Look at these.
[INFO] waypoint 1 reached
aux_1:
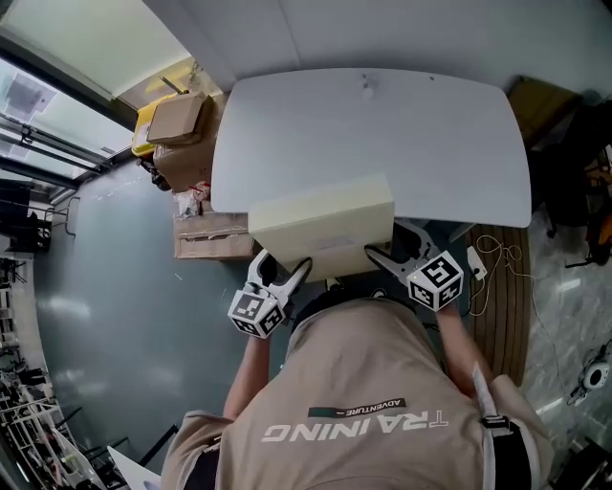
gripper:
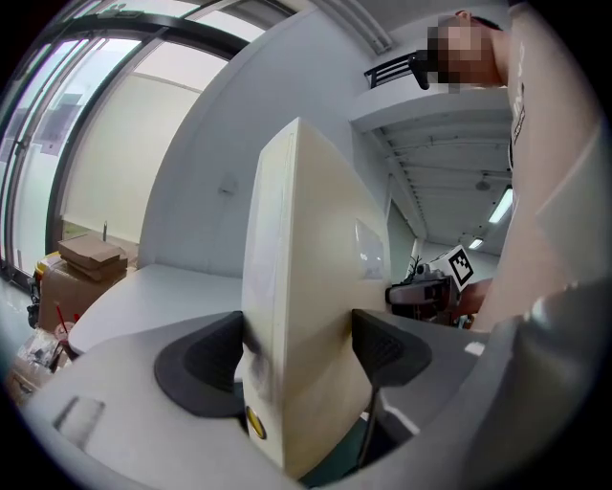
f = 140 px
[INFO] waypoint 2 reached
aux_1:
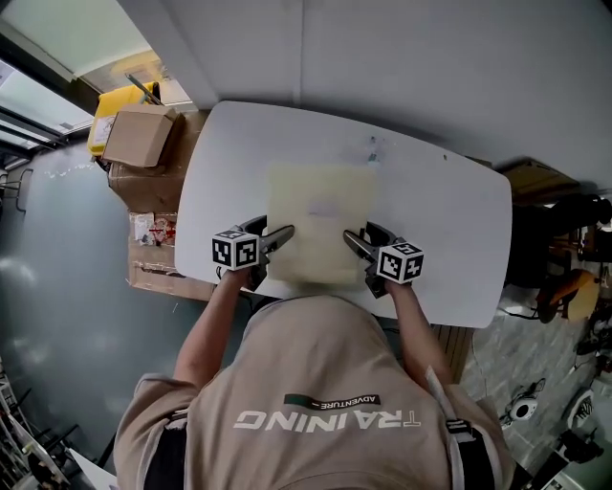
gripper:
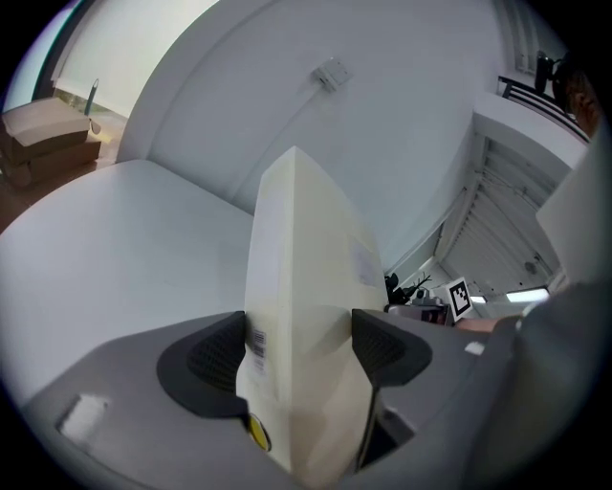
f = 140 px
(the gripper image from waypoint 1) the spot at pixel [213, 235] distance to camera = 0.71 m
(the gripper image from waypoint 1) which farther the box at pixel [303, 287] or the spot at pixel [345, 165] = The spot at pixel [345, 165]
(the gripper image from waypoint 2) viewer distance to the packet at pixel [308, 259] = 0.08 m
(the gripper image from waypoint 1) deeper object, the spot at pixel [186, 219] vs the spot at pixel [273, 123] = The spot at pixel [273, 123]
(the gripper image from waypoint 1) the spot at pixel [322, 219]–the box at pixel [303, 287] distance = 0.04 m
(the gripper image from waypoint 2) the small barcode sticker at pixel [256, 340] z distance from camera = 0.07 m
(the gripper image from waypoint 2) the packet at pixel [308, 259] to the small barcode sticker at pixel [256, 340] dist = 0.06 m
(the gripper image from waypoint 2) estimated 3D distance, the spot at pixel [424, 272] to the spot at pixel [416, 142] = 5.27 m
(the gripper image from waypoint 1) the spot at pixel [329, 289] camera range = 0.08 m
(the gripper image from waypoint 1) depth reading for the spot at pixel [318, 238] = 0.08 m
